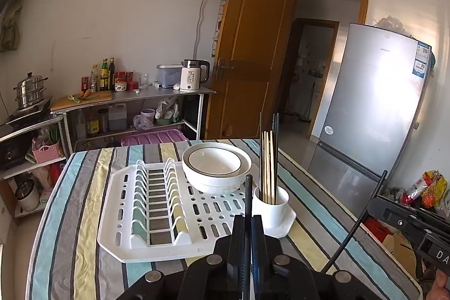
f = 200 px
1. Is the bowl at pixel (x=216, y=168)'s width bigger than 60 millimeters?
Yep
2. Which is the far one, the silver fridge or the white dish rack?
The silver fridge
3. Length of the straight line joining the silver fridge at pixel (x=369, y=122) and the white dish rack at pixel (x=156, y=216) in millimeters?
1028 millimeters
